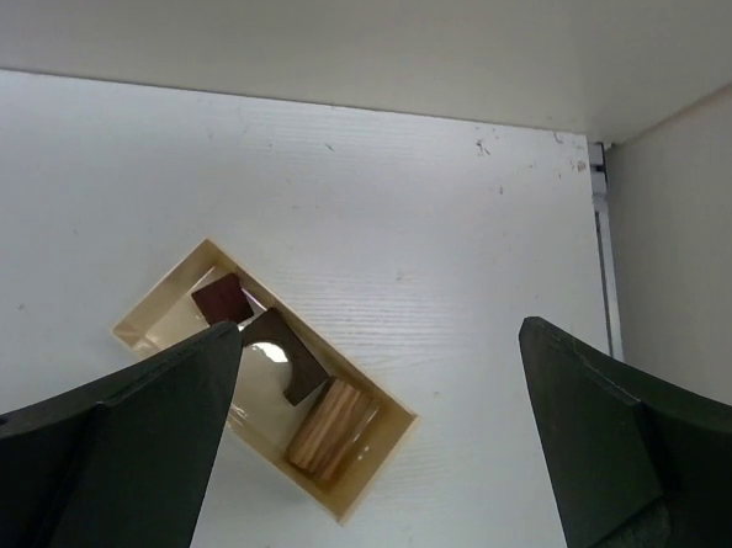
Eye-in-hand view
For the shortest reach from an image edge to the dark reddish-brown square, should the arm enter from the right or left edge? Answer: Left
Is the right half of the image free of the dark reddish-brown square? Answer: Yes
If the photo is rotated 90 degrees clockwise, which ends up farther right: the light striped wooden cylinder at (327, 426) or the dark reddish-brown square? Answer: The dark reddish-brown square
